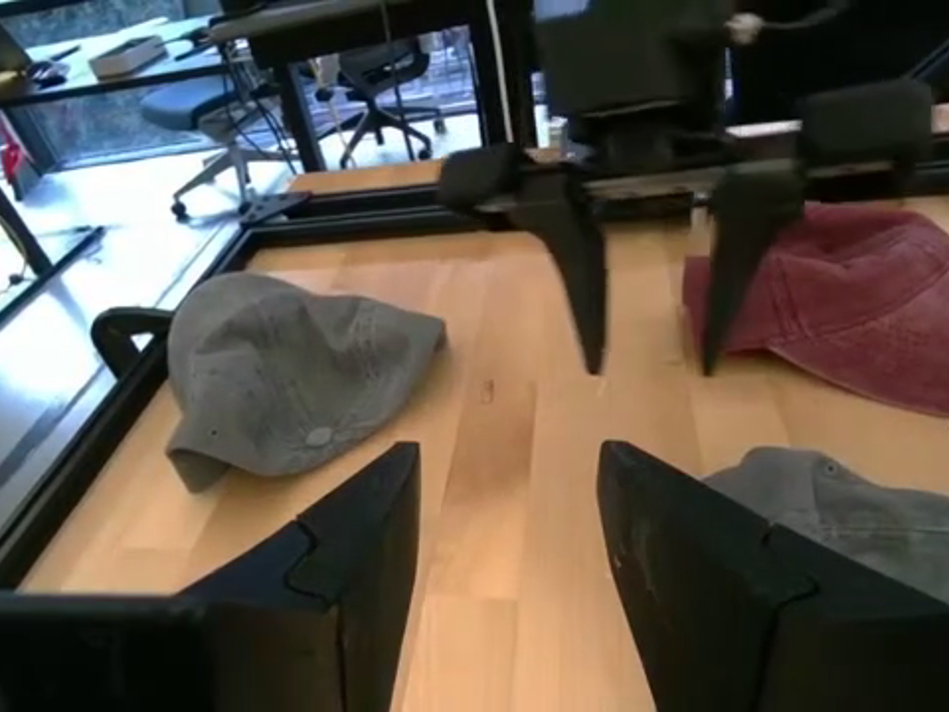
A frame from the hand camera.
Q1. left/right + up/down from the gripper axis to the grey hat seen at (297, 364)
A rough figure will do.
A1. Left 113mm, down 96mm.

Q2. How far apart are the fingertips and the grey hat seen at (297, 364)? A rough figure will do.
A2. 347mm.

